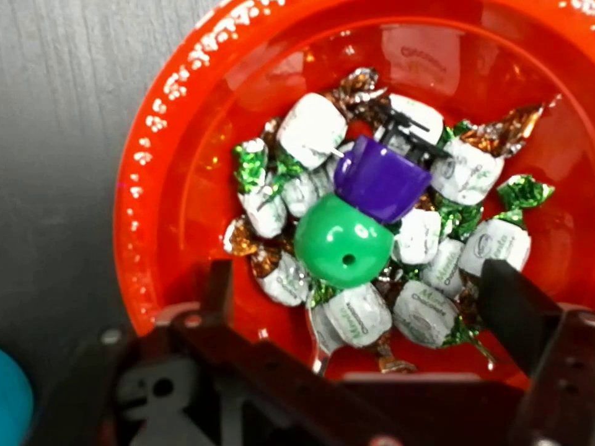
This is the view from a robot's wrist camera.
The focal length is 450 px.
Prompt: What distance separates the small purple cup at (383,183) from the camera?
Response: 14.7 cm

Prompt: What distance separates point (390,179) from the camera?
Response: 14.7 cm

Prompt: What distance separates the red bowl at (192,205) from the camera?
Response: 15.2 cm

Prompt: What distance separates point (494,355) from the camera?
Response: 17.5 cm

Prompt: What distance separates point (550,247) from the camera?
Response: 16.6 cm

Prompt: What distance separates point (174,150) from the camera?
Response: 13.2 cm

